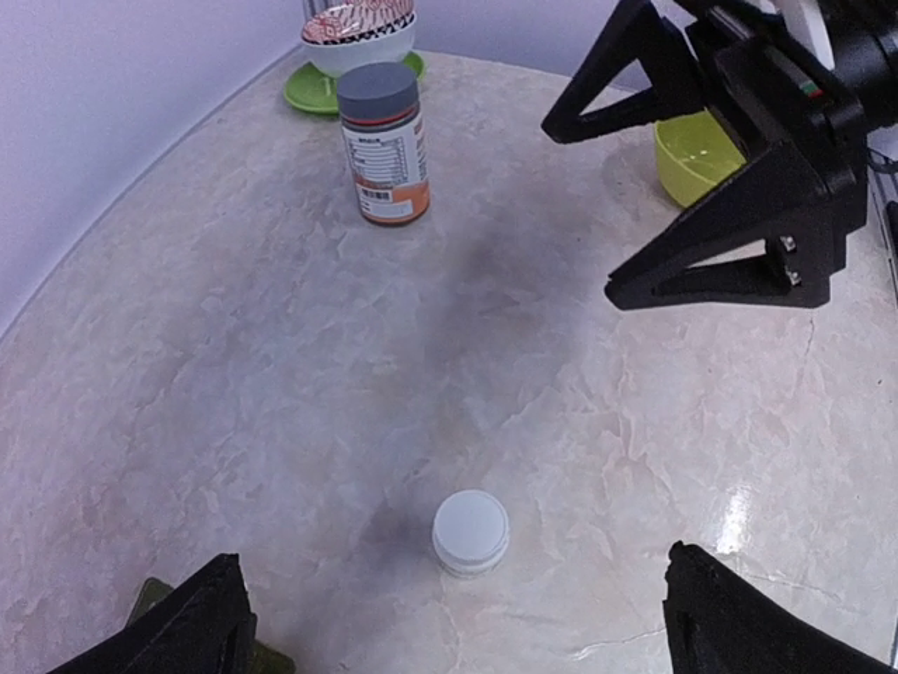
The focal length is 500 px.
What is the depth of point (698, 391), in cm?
26.9
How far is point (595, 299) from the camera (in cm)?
30.9
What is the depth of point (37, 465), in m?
0.256
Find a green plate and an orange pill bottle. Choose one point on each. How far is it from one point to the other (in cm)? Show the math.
Green plate: pixel (312, 93), depth ≈ 45.4 cm
Orange pill bottle: pixel (383, 143), depth ≈ 28.9 cm
Gap in the image plane ≈ 16.5 cm
Depth gap = 45.4 - 28.9 = 16.5 cm
Distance = sqrt(gap in the image plane^2 + depth gap^2) = sqrt(16.5^2 + 16.5^2) = 23.3 cm
